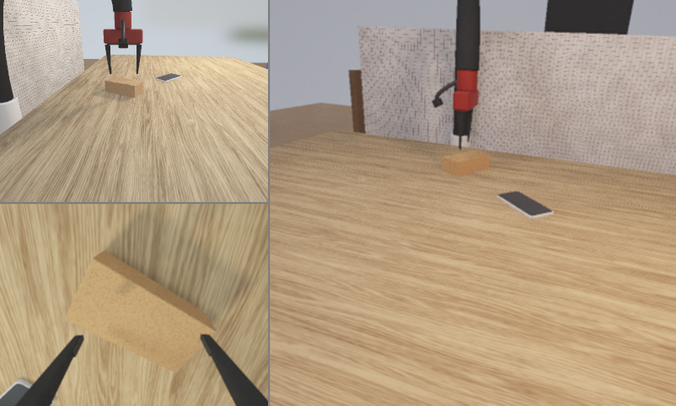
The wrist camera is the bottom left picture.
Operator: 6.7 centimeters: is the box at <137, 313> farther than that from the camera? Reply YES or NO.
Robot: YES
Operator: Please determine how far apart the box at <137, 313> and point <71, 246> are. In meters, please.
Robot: 0.106 meters
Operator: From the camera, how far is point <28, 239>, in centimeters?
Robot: 18.8 centimeters
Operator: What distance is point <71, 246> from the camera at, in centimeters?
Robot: 18.8 centimeters
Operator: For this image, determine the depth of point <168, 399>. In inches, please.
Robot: 11.6 inches
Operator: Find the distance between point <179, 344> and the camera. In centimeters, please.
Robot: 18.0 centimeters
